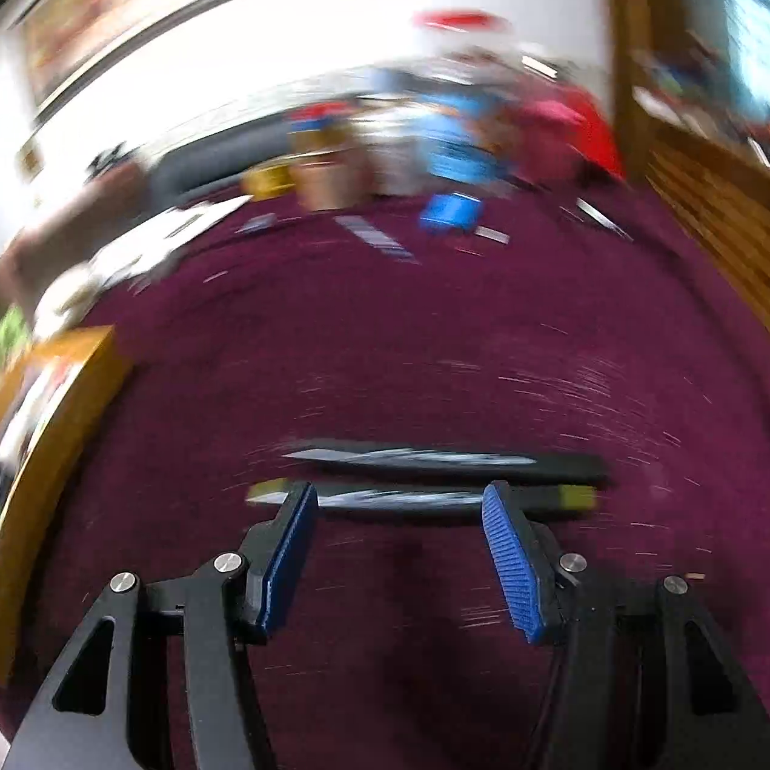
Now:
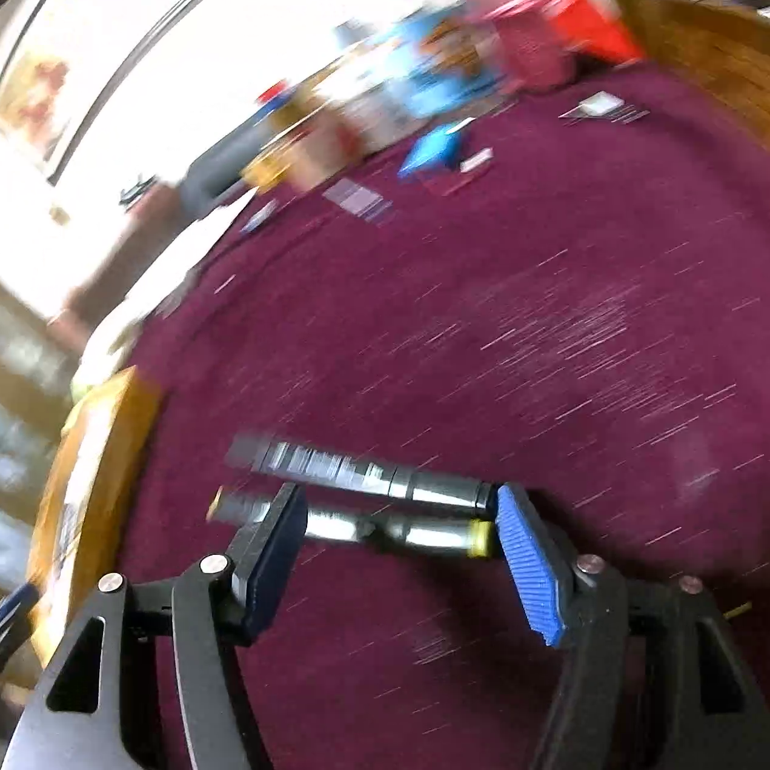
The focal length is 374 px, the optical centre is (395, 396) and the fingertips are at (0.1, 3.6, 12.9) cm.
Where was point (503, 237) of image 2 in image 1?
[513, 300]
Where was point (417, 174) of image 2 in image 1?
[436, 228]
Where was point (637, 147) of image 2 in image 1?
[619, 252]
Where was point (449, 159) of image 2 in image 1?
[467, 223]
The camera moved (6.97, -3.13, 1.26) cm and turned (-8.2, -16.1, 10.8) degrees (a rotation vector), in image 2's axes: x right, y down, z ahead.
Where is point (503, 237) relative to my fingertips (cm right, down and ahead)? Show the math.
Match in image 1: (513, 300)
Lens distortion: noticeable, but triangulation still works here
Corrected for the turn = (513, 300) rotated by (8.2, 16.1, -10.8) degrees = (623, 186)
Disparity in x = 623 - 503 = 120 px
Pixels from centre = 623 - 395 = 228 px
Depth = (focal length · move right - pixels from centre · move ahead) / disparity = (374 · 6.97 - 228 · 1.26) / 120 = (2606.78 - 287.28) / 120 = 2319.5 / 120 = 19.3 cm
Right of the camera ≈ 6.1 cm
Down from the camera ≈ -9.1 cm
From the fingertips = (right, down, depth) - fingertips = (6.1, -9.1, 19.3) - (0.1, 3.6, 12.9) = (6.0, -12.7, 6.4) cm
Between the fingers? no
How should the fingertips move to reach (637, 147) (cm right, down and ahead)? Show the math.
Match in image 1: (619, 252)
Lens distortion: too large to triangulate
Depth ≈ 17.3 cm
Right of the camera ≈ 16.7 cm
Down from the camera ≈ -17.2 cm
From the fingertips = (right, down, depth) - fingertips = (16.7, -17.2, 17.3) - (0.1, 3.6, 12.9) = (16.6, -20.8, 4.4) cm
Between the fingers? no
